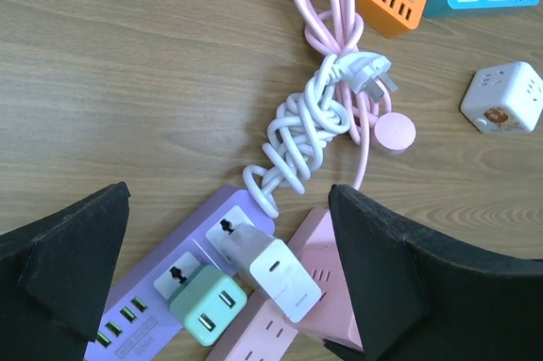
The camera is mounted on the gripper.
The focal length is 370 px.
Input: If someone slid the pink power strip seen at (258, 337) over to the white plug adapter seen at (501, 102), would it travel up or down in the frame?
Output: up
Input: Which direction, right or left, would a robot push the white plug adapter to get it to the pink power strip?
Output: left
